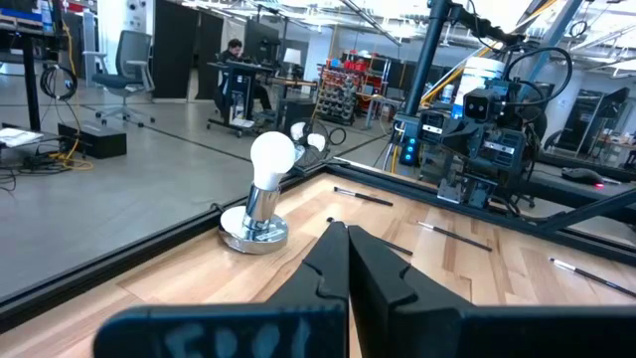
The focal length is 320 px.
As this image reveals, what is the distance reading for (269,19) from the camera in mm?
3831

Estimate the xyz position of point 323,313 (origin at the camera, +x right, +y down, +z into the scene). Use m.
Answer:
(0.000, 0.015, 0.036)

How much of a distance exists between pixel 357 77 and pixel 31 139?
9.437 ft

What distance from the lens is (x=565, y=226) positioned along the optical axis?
538 mm

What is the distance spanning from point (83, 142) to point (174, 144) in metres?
0.62

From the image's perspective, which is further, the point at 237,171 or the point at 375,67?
the point at 375,67

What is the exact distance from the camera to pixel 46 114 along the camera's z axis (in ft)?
8.24

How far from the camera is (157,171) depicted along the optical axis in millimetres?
2198

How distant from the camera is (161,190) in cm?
198.1

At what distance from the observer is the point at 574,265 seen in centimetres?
44.2

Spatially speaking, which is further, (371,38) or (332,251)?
(371,38)

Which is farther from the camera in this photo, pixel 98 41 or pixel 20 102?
pixel 98 41

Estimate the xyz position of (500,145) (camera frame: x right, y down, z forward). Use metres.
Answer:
(0.286, -0.058, 0.510)

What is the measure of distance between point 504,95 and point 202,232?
482mm

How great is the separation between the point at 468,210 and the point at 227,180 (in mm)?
1940

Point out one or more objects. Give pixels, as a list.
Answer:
- person (235,56)

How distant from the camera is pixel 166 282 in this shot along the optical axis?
286mm

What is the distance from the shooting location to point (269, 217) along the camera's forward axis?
393 mm
